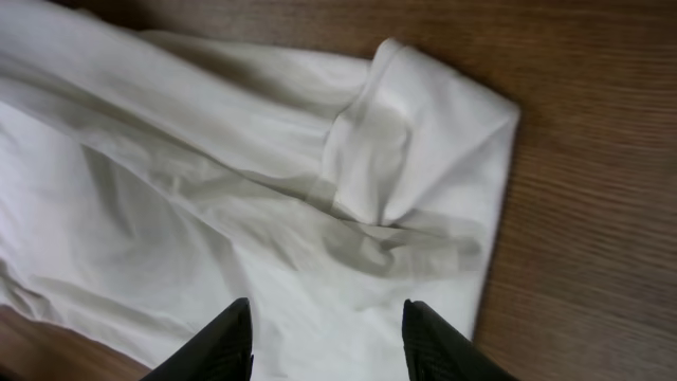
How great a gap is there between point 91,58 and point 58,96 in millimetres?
52

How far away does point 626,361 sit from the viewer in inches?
6.69

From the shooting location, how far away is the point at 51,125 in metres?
0.278

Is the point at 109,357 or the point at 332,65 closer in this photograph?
the point at 332,65

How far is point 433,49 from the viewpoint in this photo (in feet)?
0.549

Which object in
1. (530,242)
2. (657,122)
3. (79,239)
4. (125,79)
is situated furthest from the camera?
(79,239)

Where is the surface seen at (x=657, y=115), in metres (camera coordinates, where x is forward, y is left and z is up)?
(0.142, -0.135, 0.031)

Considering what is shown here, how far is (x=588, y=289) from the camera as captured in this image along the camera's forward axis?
0.551 ft

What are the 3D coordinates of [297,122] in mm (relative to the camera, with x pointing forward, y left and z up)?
(203, 22, 40)

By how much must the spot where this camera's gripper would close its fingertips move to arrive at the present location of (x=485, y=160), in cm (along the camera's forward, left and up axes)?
(7.3, -7.4, 4.9)

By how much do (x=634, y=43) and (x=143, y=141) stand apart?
0.931 ft

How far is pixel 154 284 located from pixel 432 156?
0.249 metres

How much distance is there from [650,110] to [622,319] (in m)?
0.099

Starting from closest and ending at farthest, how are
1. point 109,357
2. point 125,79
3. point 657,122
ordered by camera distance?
point 657,122, point 125,79, point 109,357

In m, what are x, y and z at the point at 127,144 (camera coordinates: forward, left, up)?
(0.249, 0.152, 0.033)

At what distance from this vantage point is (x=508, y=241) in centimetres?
17.6

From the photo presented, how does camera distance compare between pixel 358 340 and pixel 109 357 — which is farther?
pixel 109 357

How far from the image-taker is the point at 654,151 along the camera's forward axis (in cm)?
14.6

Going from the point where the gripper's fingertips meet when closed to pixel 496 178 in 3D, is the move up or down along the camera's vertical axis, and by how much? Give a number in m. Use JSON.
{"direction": "up", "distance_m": 0.040}

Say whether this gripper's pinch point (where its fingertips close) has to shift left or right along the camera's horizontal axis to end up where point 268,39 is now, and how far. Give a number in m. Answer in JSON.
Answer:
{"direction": "left", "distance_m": 0.038}

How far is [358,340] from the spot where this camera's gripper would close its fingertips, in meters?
0.144

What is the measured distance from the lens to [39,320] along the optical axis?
359 millimetres

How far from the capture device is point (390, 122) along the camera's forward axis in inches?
7.19

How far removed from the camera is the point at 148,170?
246mm

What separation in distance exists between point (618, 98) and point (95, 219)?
36.7 centimetres

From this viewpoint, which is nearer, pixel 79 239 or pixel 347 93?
pixel 347 93

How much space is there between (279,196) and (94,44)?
0.176 metres
